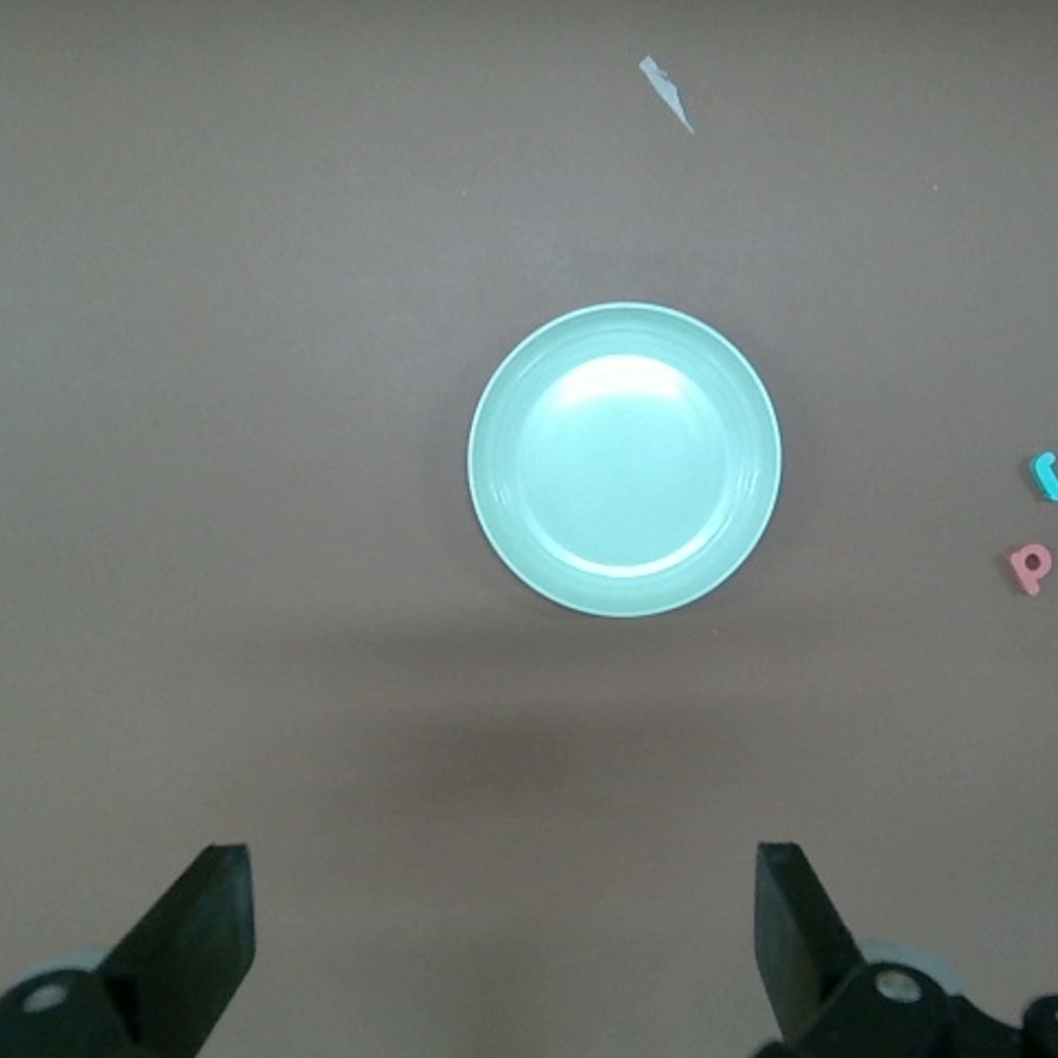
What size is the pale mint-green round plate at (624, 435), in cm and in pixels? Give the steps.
Real span ~ 19.8 cm
Edge pixels: (513, 570), (734, 349)
Apparent span = sqrt((734 - 513)**2 + (570 - 349)**2) = 313 px
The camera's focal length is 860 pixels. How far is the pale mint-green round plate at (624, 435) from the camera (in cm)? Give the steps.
Depth = focal length * real span / apparent span = 860 * 19.8 / 313 = 54.4 cm
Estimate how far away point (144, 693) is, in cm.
58.5
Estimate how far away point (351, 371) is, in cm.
55.8
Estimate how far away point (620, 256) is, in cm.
54.9
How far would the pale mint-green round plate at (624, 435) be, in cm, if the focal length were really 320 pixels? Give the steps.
Depth = focal length * real span / apparent span = 320 * 19.8 / 313 = 20.2 cm
